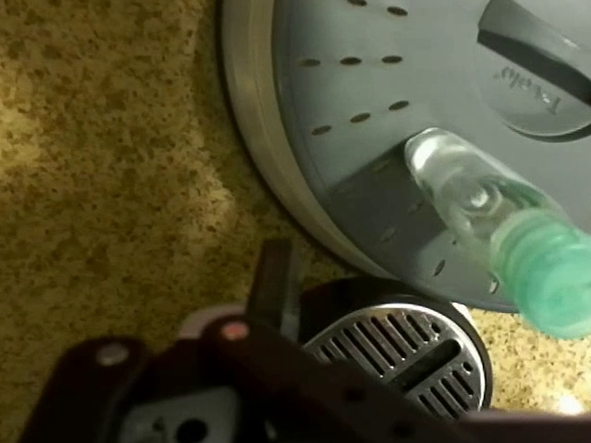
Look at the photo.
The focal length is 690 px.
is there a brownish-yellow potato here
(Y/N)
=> N
Is the spot at pixel (28, 310) more distant from the camera than 200 millimetres? (Y/N)
=> Y
